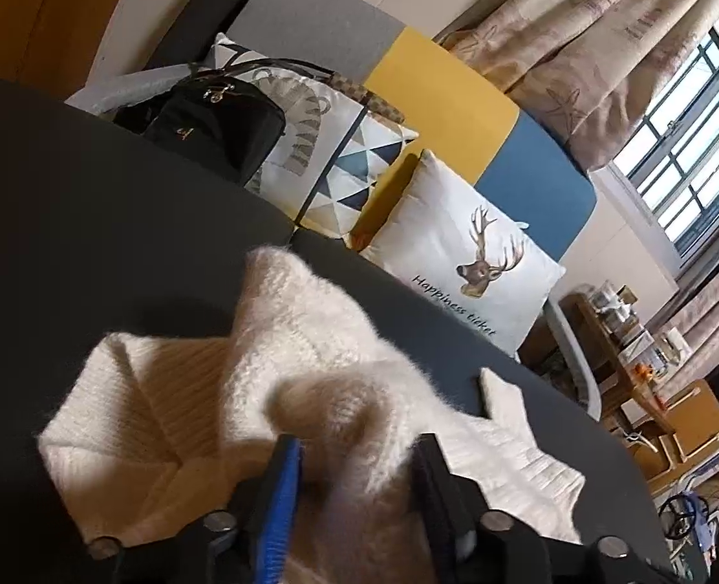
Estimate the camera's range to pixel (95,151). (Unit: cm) About 35.9 centimeters
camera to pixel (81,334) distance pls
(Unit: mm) About 214 millimeters
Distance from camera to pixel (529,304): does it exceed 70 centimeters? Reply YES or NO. YES
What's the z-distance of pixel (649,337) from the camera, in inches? About 49.0 inches
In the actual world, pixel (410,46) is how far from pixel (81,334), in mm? About 975 millimeters
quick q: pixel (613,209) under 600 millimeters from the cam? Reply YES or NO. NO
